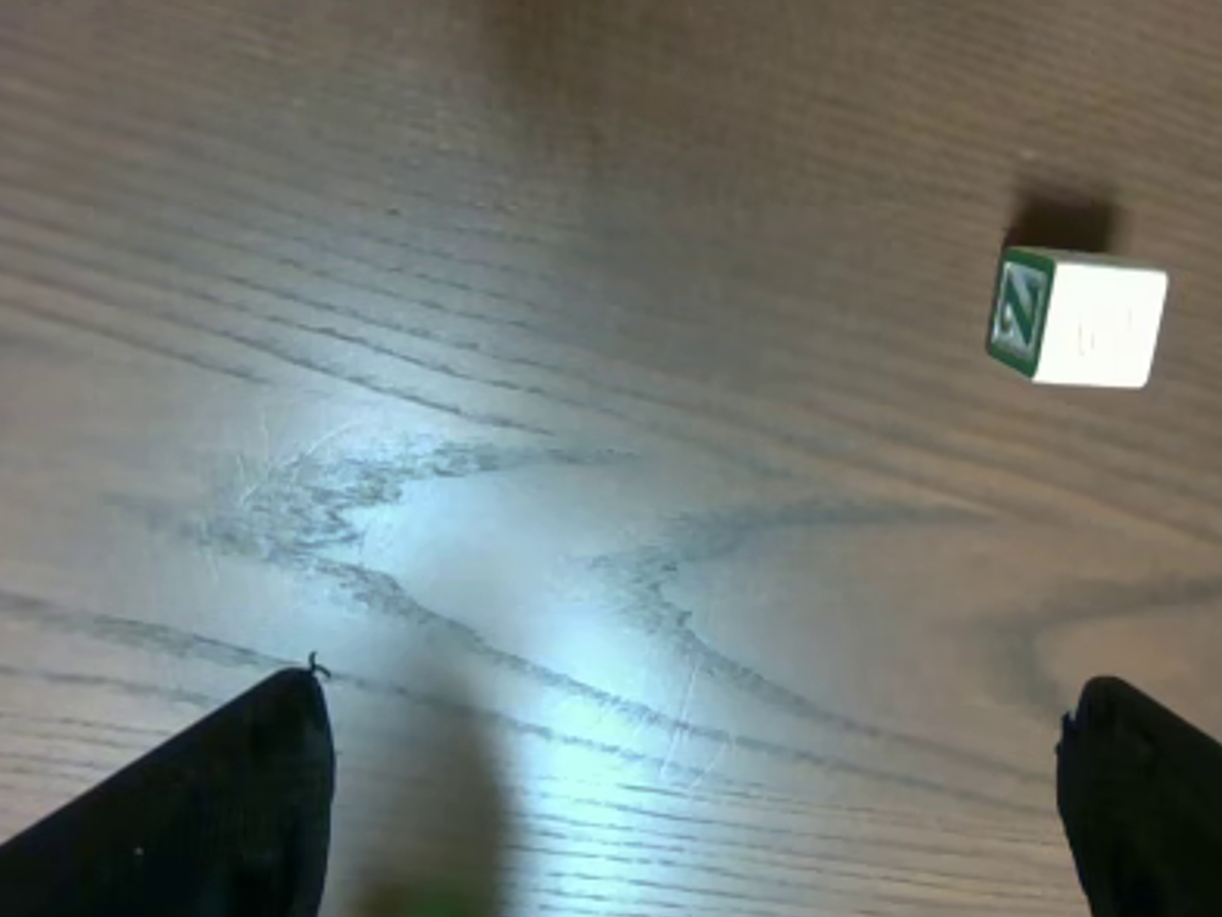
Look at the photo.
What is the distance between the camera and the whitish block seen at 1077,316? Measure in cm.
24.0
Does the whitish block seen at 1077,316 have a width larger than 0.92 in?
yes
